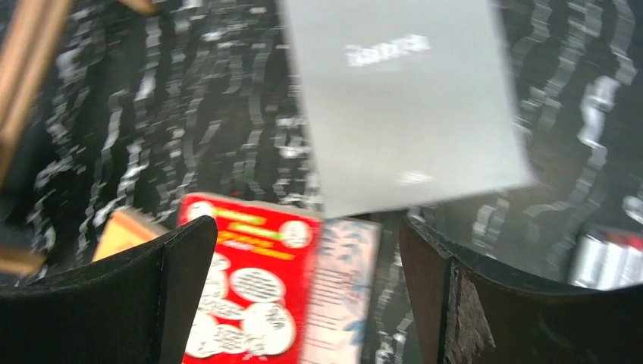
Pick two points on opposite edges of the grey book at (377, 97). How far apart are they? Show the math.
Physical size ≈ 15.7 cm
Endpoints: (303, 112), (509, 72)
Size in pixels = √((509 − 303)² + (112 − 72)²) = 210 px
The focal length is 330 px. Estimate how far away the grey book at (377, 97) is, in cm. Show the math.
Distance from the camera = focal length × physical size ÷ size in pixels = 330 × 15.7 ÷ 210 = 24.7 cm
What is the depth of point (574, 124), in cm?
25.5
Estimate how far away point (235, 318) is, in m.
0.290
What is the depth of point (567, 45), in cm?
25.6
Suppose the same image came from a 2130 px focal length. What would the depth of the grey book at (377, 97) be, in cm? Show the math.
Distance from the camera = focal length × physical size ÷ size in pixels = 2130 × 15.7 ÷ 210 = 159.2 cm
